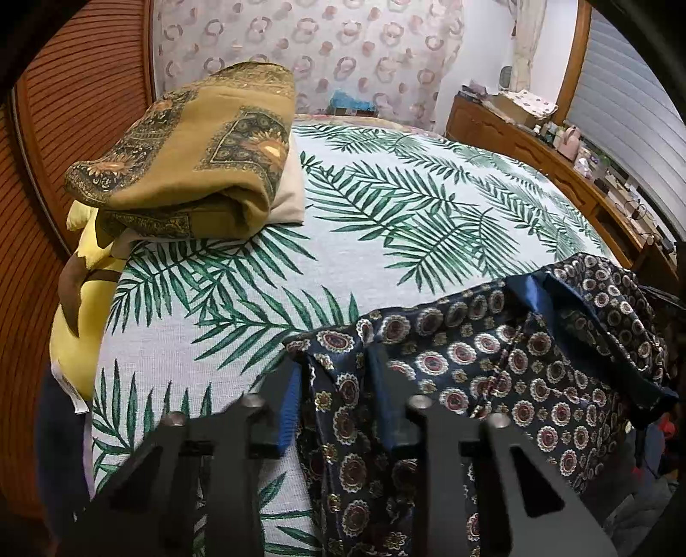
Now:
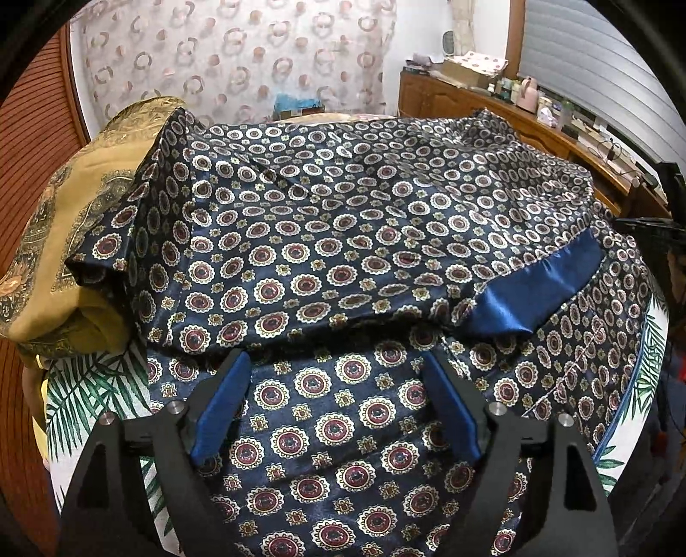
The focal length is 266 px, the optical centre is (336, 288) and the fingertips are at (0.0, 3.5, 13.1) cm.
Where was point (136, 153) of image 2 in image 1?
[268, 100]
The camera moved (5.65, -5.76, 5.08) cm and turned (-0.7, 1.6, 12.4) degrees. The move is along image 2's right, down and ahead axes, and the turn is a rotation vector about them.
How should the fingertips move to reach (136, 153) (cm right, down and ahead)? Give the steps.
Same point in image 1: (268, 100)
Lens distortion: too large to triangulate
Depth ≈ 15.5 cm
Right of the camera ≈ -17.1 cm
Down from the camera ≈ -11.5 cm
Offset = (right, down, depth) - fingertips = (-17.1, -11.5, 15.5) - (0.0, 3.5, 13.1) = (-17.1, -15.0, 2.4) cm
Would the fingertips close on that exact spot? no
